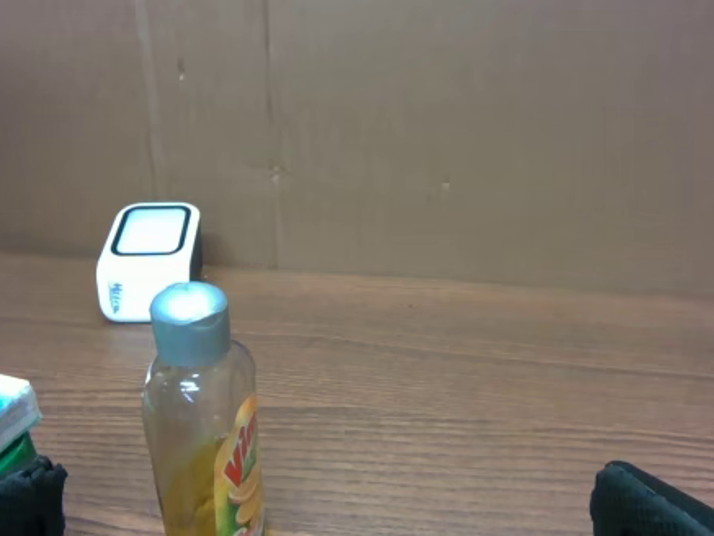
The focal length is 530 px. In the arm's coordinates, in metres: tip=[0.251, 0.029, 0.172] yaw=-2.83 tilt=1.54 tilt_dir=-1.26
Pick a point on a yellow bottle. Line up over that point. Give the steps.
Yellow bottle: pixel (198, 399)
Spot straight below the gripper: below the picture
Offset right in the picture ≈ -0.058 m
Offset up in the picture ≈ 0.104 m
Picture right, in the arm's axes = (cos(yaw), sin(yaw)) = (cos(-2.83), sin(-2.83)) = (-0.952, -0.307)
Picture up, in the arm's axes = (-sin(yaw), cos(yaw)) = (0.307, -0.952)
Move = offset right × picture right + offset up × picture up = -0.058 × (-0.952, -0.307) + 0.104 × (0.307, -0.952) = (0.087, -0.081) m
Target = tip + move = (0.251, 0.029) + (0.087, -0.081) = (0.338, -0.052) m
Distance to move = √(0.087² + (-0.081)²) = 0.119 m
Lined up to begin with (within 0.02 m)? 0.119 ≥ 0.02, so no
